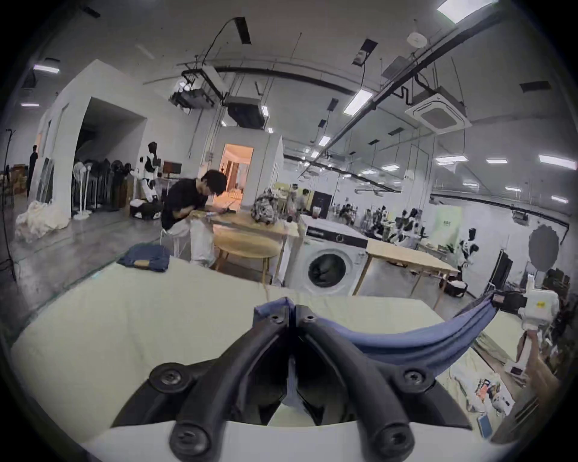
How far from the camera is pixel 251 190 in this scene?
237.65 inches

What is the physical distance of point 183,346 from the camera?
0.373 m

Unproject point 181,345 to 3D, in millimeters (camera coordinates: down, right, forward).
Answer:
(343, -324, 374)

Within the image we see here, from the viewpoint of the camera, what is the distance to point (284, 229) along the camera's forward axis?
4.985ft

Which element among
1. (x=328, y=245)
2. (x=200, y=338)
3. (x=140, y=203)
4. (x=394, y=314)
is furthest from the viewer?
(x=140, y=203)

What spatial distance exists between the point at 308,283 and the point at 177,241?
1.263m

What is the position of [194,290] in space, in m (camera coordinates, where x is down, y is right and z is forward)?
(0.259, -0.420, 0.654)

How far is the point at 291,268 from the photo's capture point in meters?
1.554

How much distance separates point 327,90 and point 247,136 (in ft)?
11.429

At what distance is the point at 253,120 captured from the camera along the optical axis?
15.898 feet

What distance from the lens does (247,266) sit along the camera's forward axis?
7.062ft

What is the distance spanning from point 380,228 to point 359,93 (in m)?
5.271

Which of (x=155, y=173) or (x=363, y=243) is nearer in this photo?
(x=363, y=243)

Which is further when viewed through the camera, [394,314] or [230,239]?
[230,239]

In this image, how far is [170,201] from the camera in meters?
1.271

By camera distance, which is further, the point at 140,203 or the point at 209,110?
the point at 209,110

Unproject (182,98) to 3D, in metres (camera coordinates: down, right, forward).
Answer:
(-4.084, -3.261, 3.522)

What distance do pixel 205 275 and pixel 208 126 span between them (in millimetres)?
5972

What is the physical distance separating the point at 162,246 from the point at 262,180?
18.117 feet

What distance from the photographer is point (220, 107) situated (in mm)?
4777

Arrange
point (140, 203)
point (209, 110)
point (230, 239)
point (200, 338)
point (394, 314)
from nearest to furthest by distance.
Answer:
point (200, 338)
point (394, 314)
point (230, 239)
point (140, 203)
point (209, 110)

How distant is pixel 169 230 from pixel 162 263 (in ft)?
2.652

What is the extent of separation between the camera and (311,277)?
150.2 centimetres
